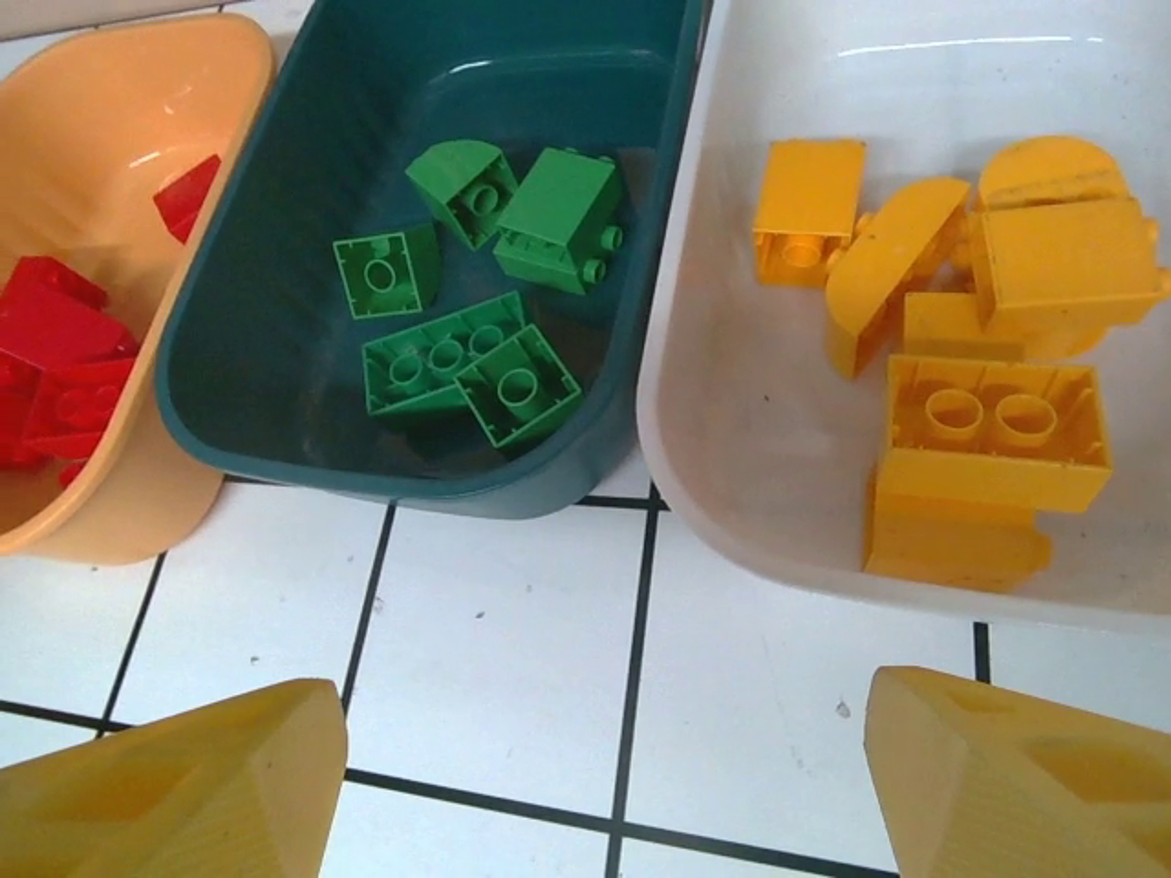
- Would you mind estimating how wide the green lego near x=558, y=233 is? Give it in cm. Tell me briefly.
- I'd estimate 4.4 cm.
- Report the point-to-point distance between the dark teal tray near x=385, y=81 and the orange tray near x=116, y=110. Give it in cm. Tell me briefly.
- It's about 15.0 cm.
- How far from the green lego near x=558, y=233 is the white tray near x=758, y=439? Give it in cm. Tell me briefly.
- They're about 10.1 cm apart.
